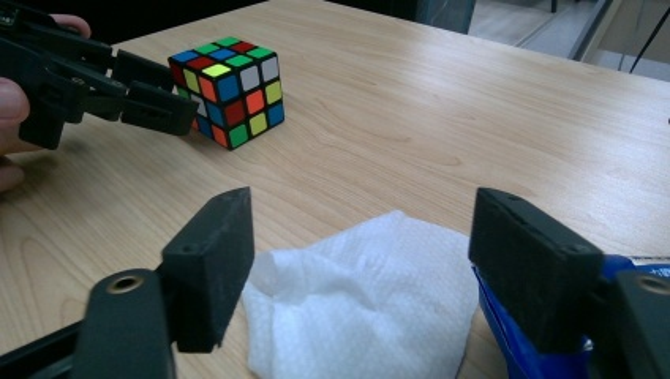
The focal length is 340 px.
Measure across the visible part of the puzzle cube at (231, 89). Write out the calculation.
True span: about 7.5 cm
Opposite edges: (217, 42), (248, 140)
Apparent span = sqrt((248 - 217)^2 + (140 - 42)^2) = 103 px
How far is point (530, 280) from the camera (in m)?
0.074
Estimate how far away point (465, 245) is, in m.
0.188
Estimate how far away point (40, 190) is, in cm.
22.5
